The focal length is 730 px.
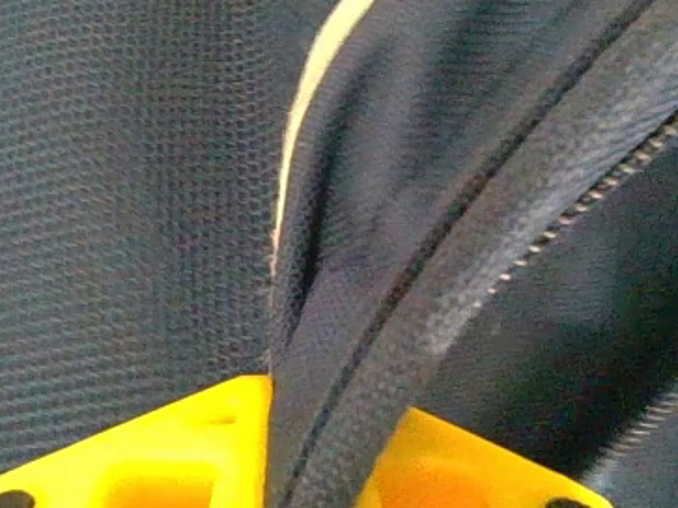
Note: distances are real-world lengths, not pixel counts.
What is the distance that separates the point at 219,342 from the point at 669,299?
82 millimetres

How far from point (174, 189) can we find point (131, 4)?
0.119 ft

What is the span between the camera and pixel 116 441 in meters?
0.074

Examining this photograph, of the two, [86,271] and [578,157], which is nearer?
[578,157]

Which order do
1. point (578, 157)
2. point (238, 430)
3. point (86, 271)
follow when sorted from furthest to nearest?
point (86, 271) → point (238, 430) → point (578, 157)

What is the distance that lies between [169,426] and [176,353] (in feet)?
0.139

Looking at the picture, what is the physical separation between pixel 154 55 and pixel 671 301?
0.343 ft

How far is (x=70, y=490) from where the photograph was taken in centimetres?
6.6

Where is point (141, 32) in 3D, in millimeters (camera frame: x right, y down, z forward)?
(-36, -41, 129)

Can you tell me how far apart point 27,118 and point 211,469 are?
0.267 ft

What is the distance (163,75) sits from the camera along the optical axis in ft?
0.424

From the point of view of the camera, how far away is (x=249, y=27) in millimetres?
134

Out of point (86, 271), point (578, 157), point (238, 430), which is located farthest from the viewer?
point (86, 271)

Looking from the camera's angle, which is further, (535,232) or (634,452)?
(634,452)

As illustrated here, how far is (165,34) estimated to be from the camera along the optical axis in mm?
131

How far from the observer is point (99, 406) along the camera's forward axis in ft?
0.382

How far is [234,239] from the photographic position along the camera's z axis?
12.5cm

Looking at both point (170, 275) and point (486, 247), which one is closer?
point (486, 247)

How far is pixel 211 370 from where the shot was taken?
11.9cm

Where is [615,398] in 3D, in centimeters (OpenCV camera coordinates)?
(4.8, 2.5, 13.3)

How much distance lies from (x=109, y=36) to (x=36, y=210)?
0.112 feet

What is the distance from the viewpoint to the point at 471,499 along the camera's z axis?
70 mm

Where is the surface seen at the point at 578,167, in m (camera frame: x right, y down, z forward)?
(0.018, -0.007, 0.057)
